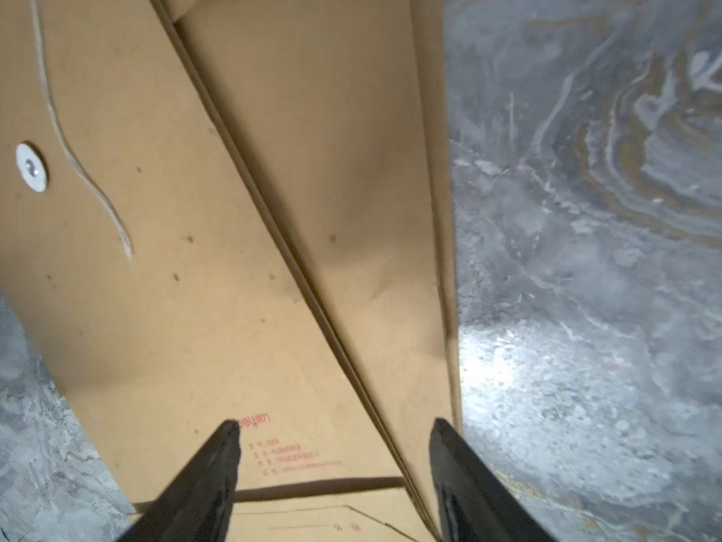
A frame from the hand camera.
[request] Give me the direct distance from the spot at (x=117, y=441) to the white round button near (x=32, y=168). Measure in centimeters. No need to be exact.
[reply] 19 centimetres
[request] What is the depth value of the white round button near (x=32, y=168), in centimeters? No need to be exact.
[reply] 16 centimetres
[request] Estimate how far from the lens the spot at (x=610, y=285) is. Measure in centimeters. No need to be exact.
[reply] 10 centimetres
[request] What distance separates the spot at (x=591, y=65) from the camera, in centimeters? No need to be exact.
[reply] 8 centimetres
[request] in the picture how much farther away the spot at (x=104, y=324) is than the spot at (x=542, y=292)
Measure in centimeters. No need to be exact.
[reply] 8 centimetres
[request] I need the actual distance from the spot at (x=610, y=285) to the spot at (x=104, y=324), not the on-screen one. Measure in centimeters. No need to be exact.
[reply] 26 centimetres
